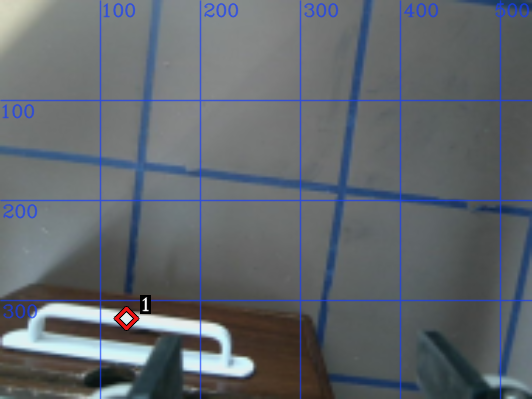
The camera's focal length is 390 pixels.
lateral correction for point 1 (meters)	left by 0.126
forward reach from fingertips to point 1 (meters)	0.143
